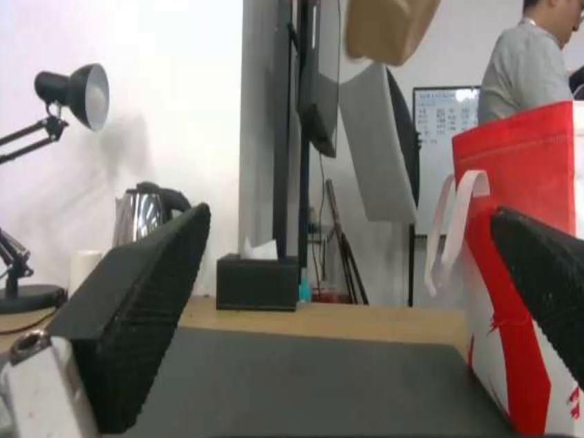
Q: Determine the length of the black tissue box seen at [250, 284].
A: around 0.200 meters
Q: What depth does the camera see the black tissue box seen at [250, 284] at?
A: around 0.847 meters
